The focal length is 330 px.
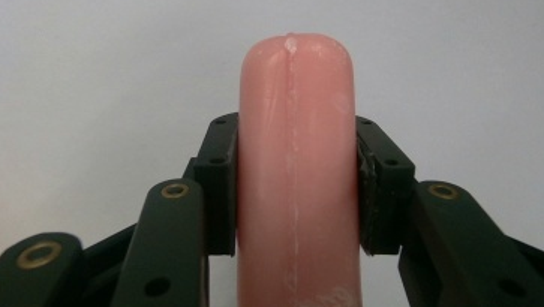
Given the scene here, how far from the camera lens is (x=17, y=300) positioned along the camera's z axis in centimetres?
4.7

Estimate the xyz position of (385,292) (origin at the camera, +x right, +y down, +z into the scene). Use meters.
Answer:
(0.062, 0.075, 0.177)

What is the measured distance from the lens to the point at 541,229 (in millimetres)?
194

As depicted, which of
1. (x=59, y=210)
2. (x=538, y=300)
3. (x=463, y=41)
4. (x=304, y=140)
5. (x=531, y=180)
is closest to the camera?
(x=538, y=300)

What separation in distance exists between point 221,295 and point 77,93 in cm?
14.6

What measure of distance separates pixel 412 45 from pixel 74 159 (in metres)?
0.23

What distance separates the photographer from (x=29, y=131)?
18.6cm

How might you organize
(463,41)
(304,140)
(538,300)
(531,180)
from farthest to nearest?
(463,41), (531,180), (304,140), (538,300)

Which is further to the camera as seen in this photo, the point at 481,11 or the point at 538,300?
the point at 481,11

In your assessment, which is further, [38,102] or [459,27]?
[459,27]

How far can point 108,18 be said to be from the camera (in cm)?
21.1

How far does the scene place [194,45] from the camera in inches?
8.28

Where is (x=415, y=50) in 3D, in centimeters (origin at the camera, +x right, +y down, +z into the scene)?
(9.8, -7.1, 22.1)

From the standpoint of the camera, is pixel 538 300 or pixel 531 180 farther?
pixel 531 180

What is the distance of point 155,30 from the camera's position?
21.1 cm

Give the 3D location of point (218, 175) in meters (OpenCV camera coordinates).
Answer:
(-0.012, 0.005, 0.074)

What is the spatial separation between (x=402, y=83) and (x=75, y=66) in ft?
0.69

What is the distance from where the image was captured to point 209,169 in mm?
74

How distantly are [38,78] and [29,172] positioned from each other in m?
0.06

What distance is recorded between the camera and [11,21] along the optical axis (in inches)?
8.05

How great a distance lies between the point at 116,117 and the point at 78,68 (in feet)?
0.14

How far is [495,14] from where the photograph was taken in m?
0.23

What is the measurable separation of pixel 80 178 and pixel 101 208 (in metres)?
0.02
